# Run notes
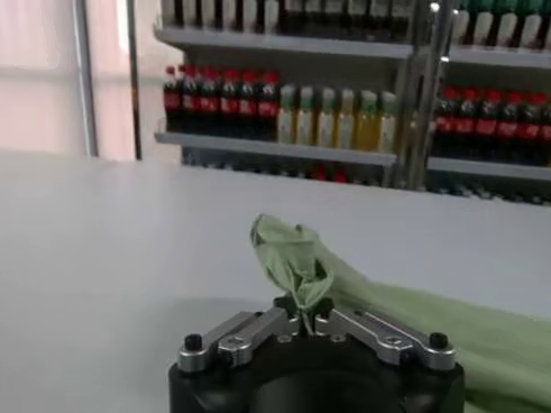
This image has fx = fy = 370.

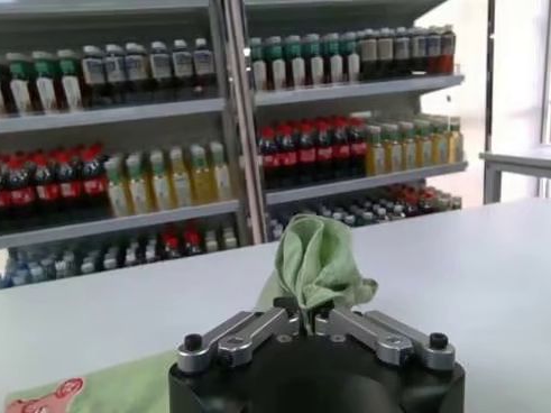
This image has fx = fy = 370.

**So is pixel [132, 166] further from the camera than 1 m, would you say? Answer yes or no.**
yes

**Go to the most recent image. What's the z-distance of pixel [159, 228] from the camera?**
1.477 m

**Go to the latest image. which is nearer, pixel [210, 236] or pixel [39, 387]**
pixel [39, 387]

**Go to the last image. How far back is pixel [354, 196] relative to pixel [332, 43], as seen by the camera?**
0.343 m

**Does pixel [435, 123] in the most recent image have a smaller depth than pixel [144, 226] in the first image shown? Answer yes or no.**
no

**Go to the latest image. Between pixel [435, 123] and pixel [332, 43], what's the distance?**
0.536 m

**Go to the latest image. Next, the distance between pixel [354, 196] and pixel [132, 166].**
0.962 m

